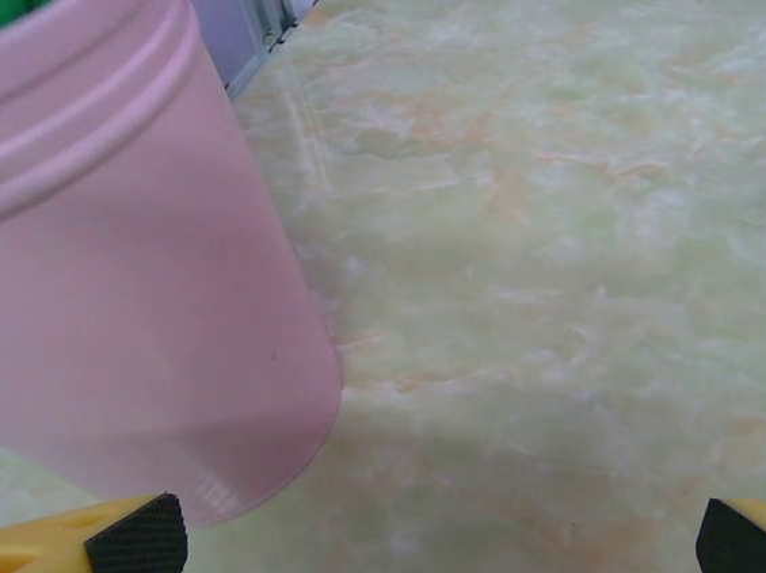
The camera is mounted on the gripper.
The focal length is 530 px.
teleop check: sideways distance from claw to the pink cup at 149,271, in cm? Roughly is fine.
6 left
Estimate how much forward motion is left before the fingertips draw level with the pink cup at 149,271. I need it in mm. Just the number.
34
